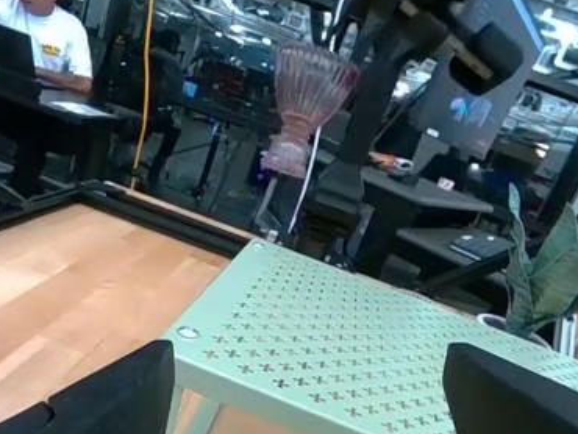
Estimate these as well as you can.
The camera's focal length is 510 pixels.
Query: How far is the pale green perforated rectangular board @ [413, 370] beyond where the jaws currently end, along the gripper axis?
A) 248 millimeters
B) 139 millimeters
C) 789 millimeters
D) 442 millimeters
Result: B) 139 millimeters
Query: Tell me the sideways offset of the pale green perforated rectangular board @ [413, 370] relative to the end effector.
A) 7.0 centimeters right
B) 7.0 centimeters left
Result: A) 7.0 centimeters right
